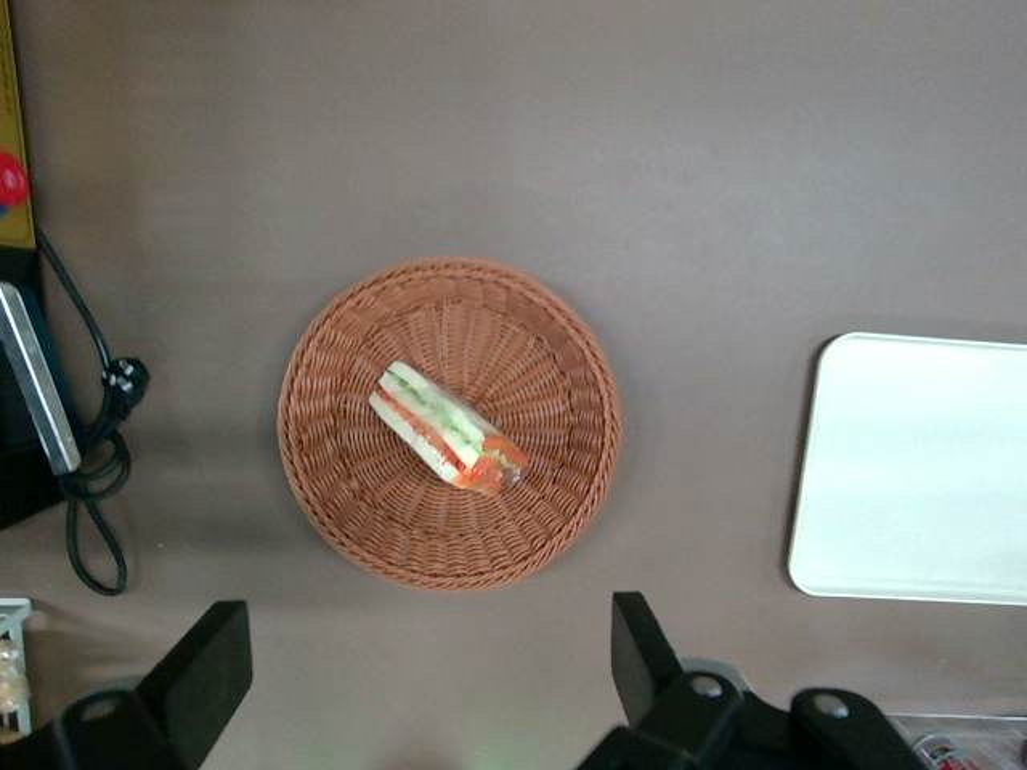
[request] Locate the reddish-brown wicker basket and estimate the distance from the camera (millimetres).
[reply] 361,466, 579 mm
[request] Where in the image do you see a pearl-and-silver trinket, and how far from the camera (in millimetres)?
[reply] Can't see any pearl-and-silver trinket.
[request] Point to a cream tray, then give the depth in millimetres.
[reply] 915,469, 612 mm
